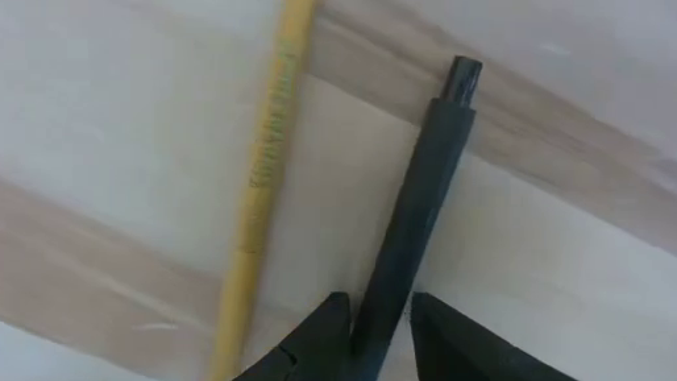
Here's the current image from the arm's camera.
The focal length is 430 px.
If this photo were flipped horizontally, left to right, would the dark pen at (426, 169) be on the left or right side of the yellow pencil at (264, 169)?
left
Were the dark pen at (426, 169) swapped with the yellow pencil at (264, 169), would the dark pen at (426, 169) move toward the right side of the frame?
no
